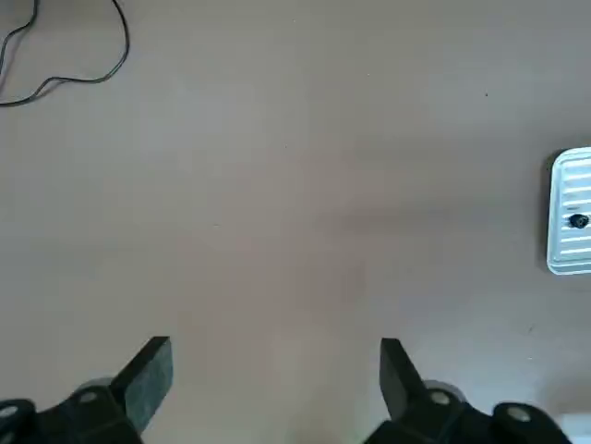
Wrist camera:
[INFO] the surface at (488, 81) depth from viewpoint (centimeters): 51.0
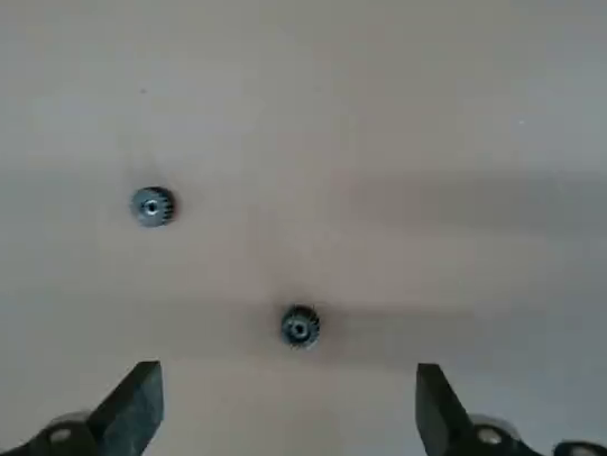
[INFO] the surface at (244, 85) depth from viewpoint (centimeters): 22.9
